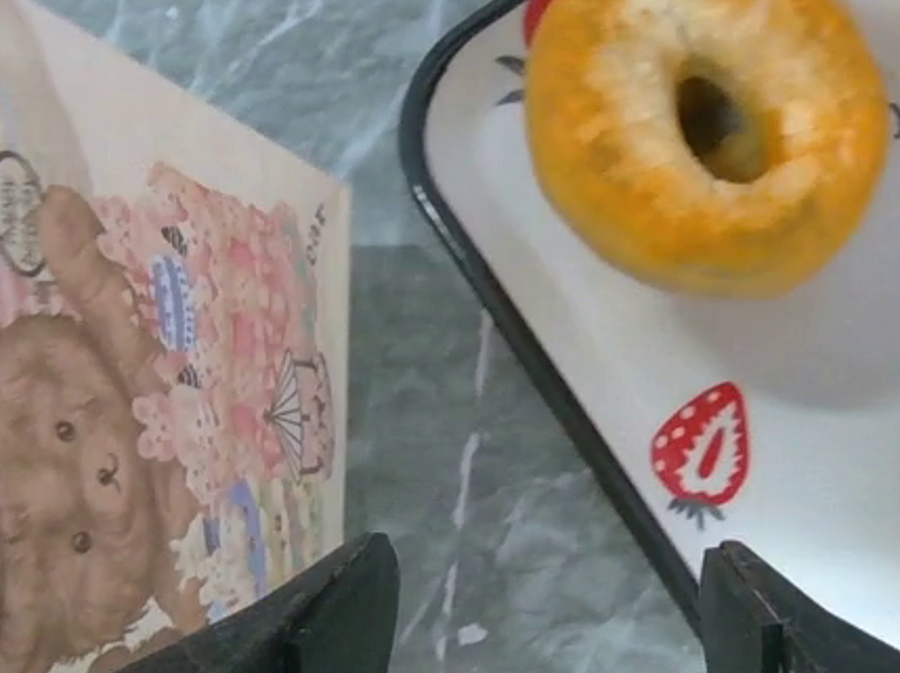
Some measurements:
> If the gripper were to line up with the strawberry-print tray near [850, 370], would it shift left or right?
The strawberry-print tray near [850, 370]? right.
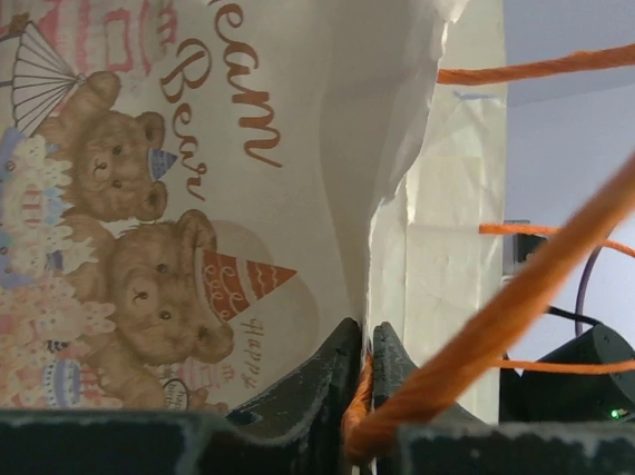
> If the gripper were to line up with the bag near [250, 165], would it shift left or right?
The bag near [250, 165]? left.
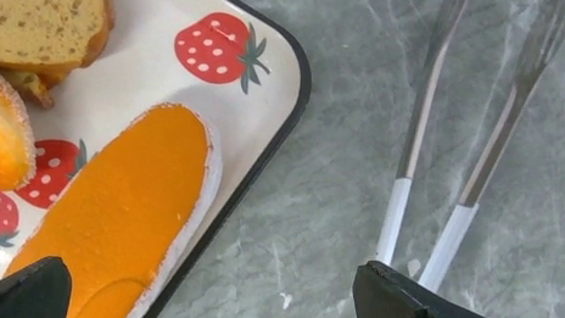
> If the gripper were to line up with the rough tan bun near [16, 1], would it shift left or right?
The rough tan bun near [16, 1]? left.
